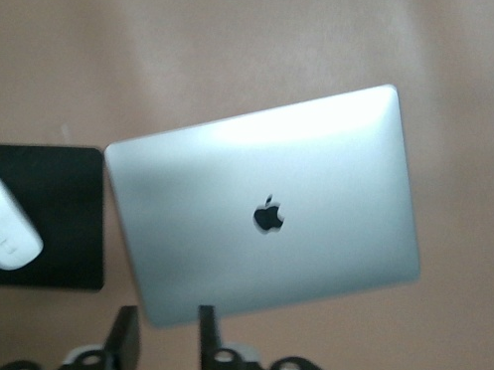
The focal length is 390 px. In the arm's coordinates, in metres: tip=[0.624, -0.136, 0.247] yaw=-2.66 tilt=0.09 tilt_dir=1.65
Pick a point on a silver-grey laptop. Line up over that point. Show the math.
Silver-grey laptop: pixel (276, 207)
Spot straight below the gripper: (191, 202)
Gap right in the image ≈ 0.091 m
Gap up in the image ≈ -0.007 m
Image right, in the arm's axes = (cos(yaw), sin(yaw)) = (cos(-2.66), sin(-2.66)) = (-0.886, -0.463)
Image up, in the arm's axes = (-sin(yaw), cos(yaw)) = (0.463, -0.886)
Move = gap right × image right + gap up × image up = 0.091 × (-0.886, -0.463) + (-0.007) × (0.463, -0.886) = (-0.084, -0.036) m
Target = tip + move = (0.624, -0.136) + (-0.084, -0.036) = (0.540, -0.172) m
Length of the move = √((-0.084)² + (-0.036)²) = 0.091 m
Lined up already (within 0.02 m)? 0.091 ≥ 0.02, so no
